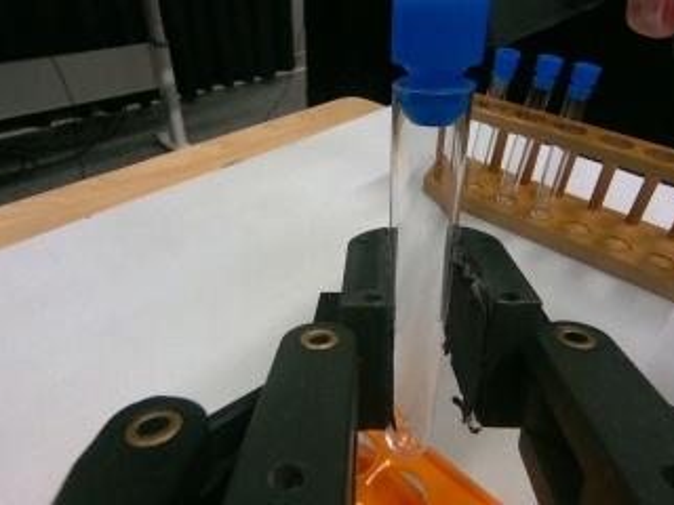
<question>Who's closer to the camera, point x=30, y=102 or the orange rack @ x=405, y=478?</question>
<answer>the orange rack @ x=405, y=478</answer>
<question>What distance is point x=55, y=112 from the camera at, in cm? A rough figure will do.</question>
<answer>192cm</answer>
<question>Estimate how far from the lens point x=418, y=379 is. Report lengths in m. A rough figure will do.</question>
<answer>0.10m</answer>
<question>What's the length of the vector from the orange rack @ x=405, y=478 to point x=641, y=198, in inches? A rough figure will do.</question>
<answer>12in</answer>
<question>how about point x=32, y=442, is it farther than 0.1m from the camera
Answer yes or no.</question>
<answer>yes</answer>
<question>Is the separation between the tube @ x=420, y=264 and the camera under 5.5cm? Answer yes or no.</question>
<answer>no</answer>
